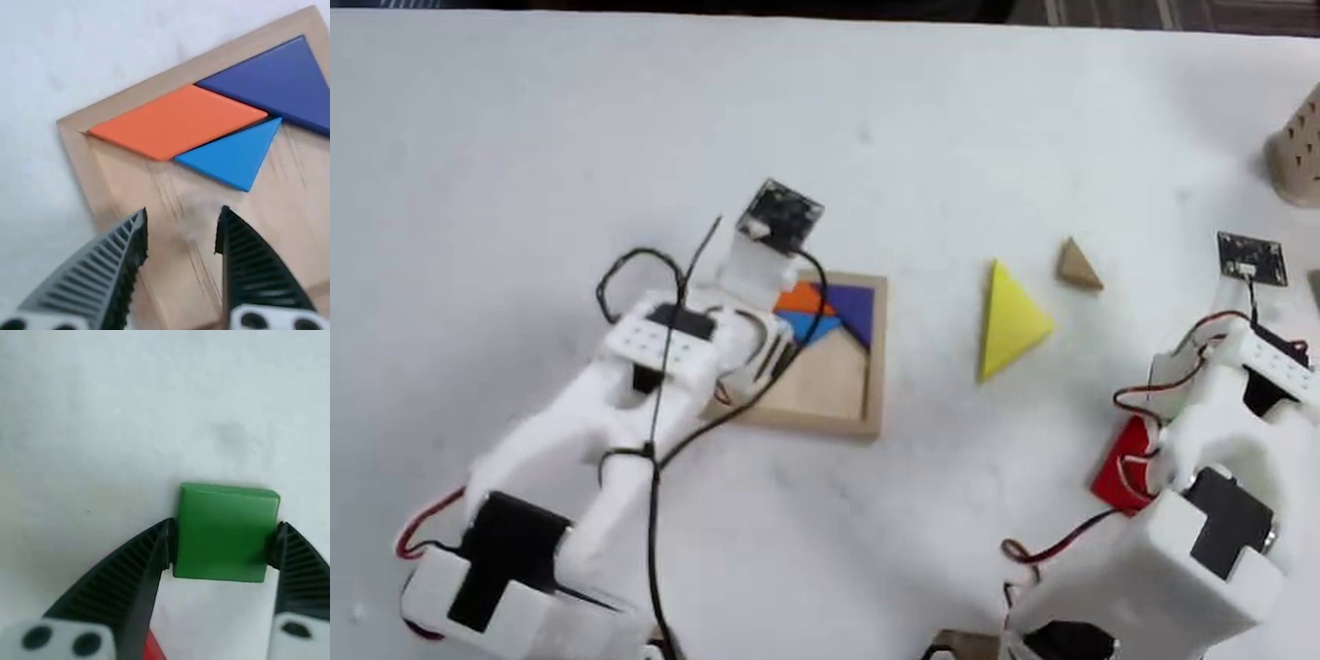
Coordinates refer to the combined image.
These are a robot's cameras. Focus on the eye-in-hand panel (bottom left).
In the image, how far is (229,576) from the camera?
110 millimetres

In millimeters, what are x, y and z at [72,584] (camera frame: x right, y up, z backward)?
(-33, -32, -117)

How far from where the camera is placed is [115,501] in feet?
0.354

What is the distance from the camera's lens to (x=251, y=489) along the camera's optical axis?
0.105m

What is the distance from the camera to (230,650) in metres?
0.119

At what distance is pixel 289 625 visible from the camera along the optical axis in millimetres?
72

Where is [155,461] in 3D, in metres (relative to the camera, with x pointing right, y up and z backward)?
(-0.003, 0.011, -0.104)

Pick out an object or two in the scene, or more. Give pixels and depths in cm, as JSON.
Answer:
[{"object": "green square", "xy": [224, 532], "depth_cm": 10.7}]

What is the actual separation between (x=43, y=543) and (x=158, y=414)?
0.060 meters

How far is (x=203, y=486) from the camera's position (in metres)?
0.105

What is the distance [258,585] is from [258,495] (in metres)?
0.035

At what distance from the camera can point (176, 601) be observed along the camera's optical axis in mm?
116

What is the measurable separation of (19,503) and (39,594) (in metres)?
0.035

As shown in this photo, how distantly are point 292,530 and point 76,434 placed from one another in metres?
0.079

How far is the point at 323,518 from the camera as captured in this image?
105 mm
